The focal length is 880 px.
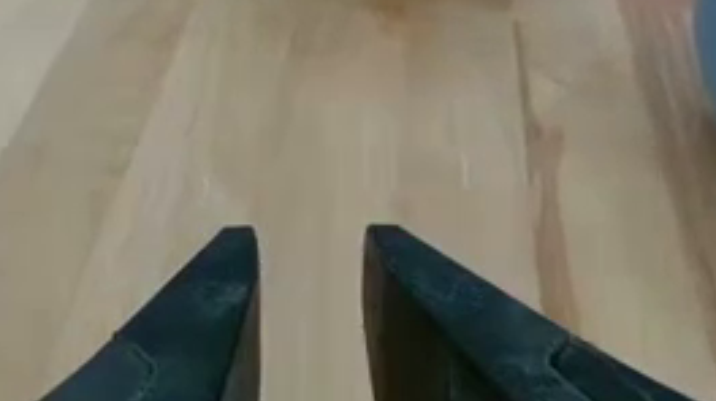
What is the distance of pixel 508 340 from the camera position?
3.06 inches

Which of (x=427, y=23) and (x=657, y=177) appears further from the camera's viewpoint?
(x=427, y=23)

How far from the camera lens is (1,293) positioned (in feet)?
0.852

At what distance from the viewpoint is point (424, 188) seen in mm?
309

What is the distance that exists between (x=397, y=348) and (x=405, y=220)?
20.7cm

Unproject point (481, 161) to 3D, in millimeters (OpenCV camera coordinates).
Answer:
(43, -14, 322)

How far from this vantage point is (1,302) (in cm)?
25.7

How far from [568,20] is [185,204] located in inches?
7.65

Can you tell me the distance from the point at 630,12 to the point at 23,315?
287 mm

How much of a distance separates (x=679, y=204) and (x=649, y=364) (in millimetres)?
71

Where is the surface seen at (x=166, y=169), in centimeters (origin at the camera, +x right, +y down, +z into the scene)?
(-6.8, -1.1, 30.4)

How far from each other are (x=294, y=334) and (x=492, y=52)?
16.5 cm

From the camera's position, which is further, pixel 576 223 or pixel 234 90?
pixel 234 90

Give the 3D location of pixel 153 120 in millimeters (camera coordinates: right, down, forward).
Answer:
(-77, -30, 322)

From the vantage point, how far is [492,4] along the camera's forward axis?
39.8 centimetres

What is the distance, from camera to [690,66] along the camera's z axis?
0.374 metres

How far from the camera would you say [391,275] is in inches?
3.64

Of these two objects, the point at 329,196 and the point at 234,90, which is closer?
the point at 329,196

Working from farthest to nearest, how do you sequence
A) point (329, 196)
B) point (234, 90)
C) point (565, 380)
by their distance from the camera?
point (234, 90), point (329, 196), point (565, 380)

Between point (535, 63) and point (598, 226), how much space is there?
0.090m

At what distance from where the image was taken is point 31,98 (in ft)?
1.061

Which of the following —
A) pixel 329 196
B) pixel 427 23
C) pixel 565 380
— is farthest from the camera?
pixel 427 23

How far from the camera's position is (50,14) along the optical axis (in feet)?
1.196
